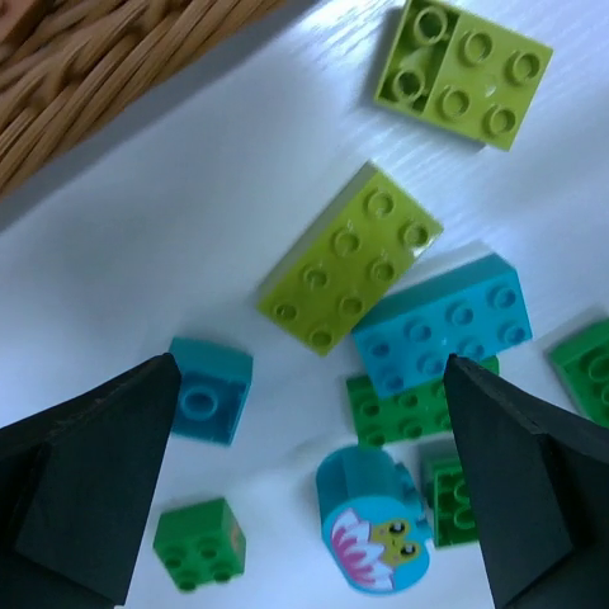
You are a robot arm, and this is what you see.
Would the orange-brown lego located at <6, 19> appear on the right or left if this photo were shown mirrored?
Right.
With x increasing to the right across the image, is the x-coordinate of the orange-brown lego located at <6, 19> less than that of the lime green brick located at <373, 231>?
Yes.
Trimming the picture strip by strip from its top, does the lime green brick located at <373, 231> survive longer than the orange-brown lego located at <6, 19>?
Yes.
